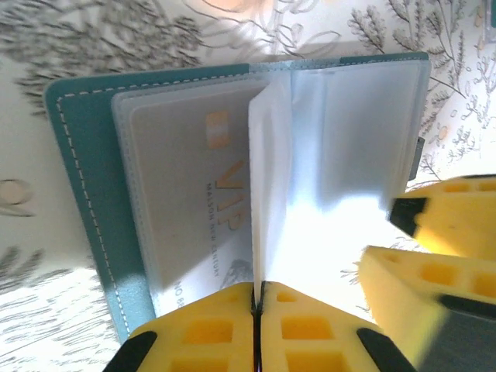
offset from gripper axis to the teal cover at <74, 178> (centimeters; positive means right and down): (-5, -4)
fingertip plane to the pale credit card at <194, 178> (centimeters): 2
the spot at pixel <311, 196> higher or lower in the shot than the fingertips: higher
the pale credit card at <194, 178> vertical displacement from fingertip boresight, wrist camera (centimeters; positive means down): -3
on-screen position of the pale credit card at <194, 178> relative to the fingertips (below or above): above
